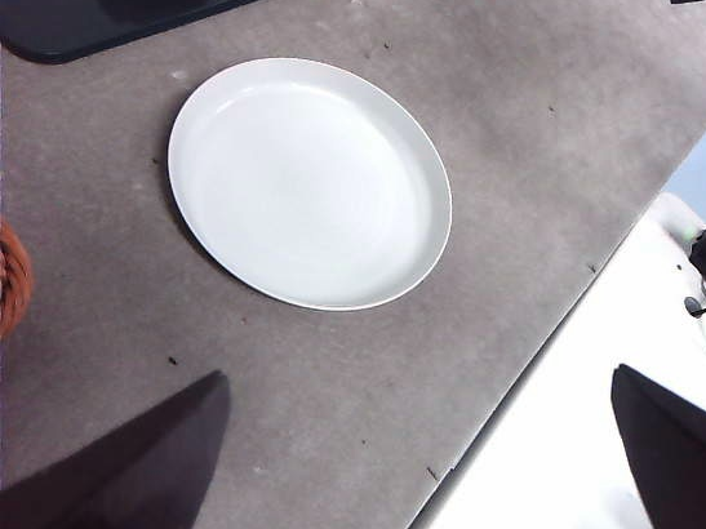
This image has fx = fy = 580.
Grasp planning: width of the plate in millimetres?
188 mm.
Give me the range from the camera to the plate. Answer in millimetres.
394 mm.
